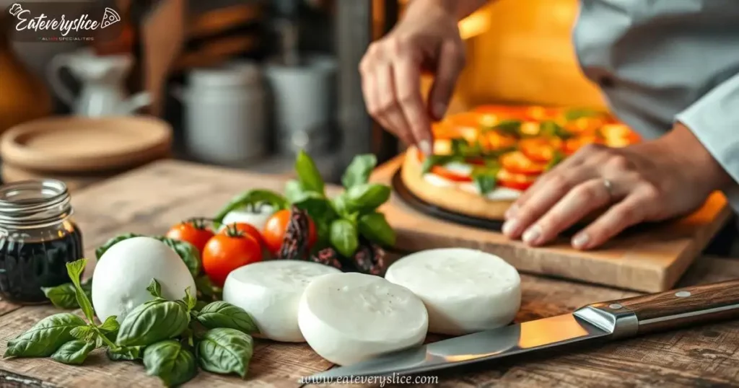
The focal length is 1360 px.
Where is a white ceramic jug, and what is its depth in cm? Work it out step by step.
Location: (96, 84)
Edges: (49, 65), (148, 104)
Size in pixels = sqrt((148 - 49)^2 + (104 - 65)^2) = 106 px
True size: about 13.8 cm
Depth = focal length * true size / size in pixels = 1360 * 13.8 / 106 = 177.1 cm
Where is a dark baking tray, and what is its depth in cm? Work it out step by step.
Location: (478, 220)
Edges: (395, 191), (661, 222)
Size in pixels = sqrt((661 - 395)^2 + (222 - 191)^2) = 268 px
True size: about 23.5 cm
Depth = focal length * true size / size in pixels = 1360 * 23.5 / 268 = 119.3 cm
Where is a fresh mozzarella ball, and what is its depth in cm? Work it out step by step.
Location: (460, 288)
Edges: (388, 267), (519, 304)
Size in pixels = sqrt((519 - 388)^2 + (304 - 267)^2) = 136 px
True size: about 9.9 cm
Depth = focal length * true size / size in pixels = 1360 * 9.9 / 136 = 99.0 cm
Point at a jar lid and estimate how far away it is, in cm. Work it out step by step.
Location: (225, 76)
Edges: (187, 79), (258, 71)
Size in pixels = sqrt((258 - 187)^2 + (79 - 71)^2) = 71 px
True size: about 10.3 cm
Depth = focal length * true size / size in pixels = 1360 * 10.3 / 71 = 197.3 cm
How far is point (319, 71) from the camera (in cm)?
205.5
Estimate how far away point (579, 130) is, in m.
1.334
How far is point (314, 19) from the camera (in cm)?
223.9
